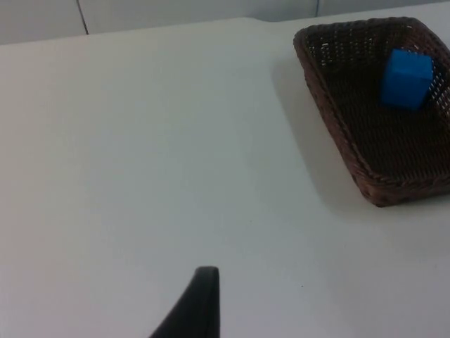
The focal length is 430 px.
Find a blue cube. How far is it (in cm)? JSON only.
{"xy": [407, 78], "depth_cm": 53.1}
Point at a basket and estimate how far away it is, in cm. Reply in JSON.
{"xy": [330, 113], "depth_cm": 48.6}
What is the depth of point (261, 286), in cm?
42.4
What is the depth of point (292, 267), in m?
0.437
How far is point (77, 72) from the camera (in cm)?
65.5
